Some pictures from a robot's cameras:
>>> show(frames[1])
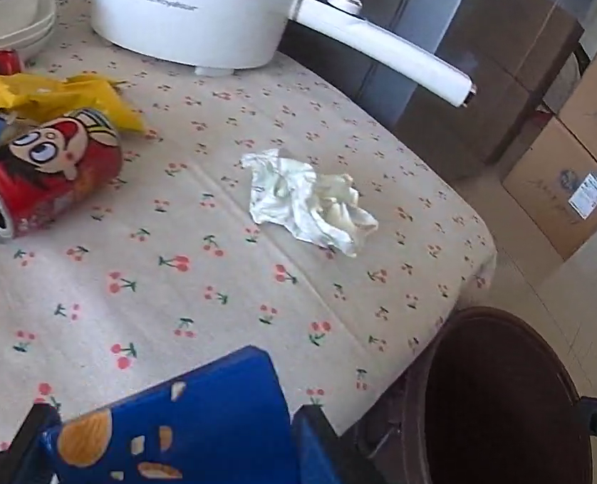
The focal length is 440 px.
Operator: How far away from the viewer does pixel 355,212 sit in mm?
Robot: 272
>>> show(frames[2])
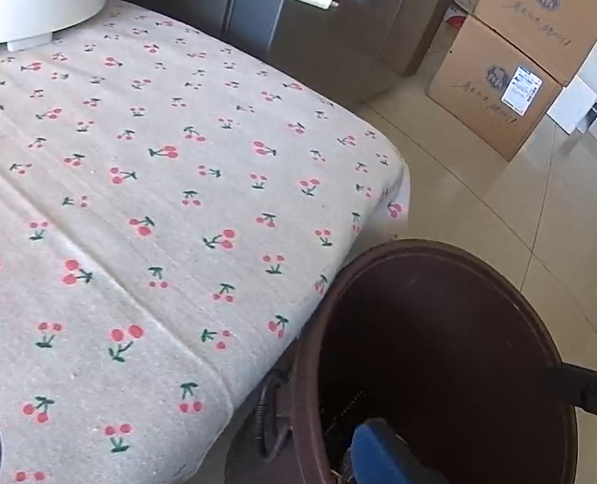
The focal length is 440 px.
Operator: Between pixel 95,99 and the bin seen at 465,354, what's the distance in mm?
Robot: 376
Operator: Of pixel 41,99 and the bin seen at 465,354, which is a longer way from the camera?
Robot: bin seen at 465,354
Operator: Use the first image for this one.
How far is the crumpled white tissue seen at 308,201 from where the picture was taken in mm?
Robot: 245
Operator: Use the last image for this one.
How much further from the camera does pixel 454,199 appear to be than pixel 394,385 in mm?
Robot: 481
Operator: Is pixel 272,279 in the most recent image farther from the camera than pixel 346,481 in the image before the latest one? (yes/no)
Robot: Yes
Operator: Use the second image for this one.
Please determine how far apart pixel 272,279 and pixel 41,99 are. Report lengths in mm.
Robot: 206
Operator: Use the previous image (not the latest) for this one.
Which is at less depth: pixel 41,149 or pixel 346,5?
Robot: pixel 41,149
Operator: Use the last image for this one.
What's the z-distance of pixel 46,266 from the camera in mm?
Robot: 176
